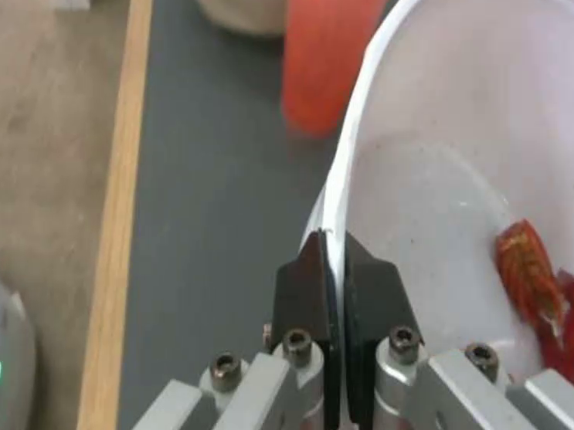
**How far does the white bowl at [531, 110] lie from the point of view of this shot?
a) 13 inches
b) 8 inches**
b

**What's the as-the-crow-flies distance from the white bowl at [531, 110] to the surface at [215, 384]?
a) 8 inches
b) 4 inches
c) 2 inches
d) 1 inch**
a

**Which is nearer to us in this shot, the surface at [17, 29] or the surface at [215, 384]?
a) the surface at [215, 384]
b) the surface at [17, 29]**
a

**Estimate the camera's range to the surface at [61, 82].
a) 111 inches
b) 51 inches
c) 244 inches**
b

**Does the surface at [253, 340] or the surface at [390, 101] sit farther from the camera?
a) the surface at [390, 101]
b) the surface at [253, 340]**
b

